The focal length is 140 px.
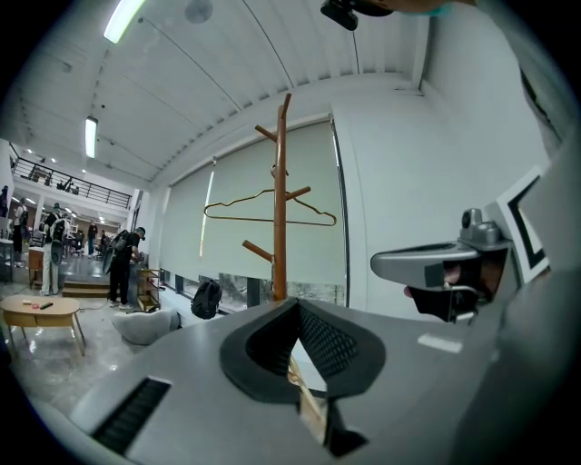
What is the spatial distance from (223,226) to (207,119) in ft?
5.24

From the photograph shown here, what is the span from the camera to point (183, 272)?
1737 millimetres

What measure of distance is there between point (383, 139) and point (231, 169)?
5.537 feet

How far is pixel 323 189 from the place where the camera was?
1.10m

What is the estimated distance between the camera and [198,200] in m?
1.84

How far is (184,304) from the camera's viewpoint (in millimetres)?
1555

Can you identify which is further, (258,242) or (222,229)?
(222,229)

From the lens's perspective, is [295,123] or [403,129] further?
[295,123]

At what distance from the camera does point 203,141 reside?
5.478ft

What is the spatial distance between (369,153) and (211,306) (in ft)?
6.84

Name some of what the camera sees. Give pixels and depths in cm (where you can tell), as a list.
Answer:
- hanger (269,221)
- stand (280,201): 36.1 cm

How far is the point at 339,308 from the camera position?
0.09 metres

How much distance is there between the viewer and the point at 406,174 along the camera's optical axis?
0.71 m

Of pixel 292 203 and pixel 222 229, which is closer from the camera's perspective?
pixel 292 203

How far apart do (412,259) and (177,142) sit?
3103mm

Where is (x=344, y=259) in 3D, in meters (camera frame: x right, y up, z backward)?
(0.382, -0.200, -0.954)

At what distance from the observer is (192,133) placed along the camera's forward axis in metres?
1.63

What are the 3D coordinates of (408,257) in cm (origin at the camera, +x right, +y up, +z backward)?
(9.5, -2.1, -9.2)
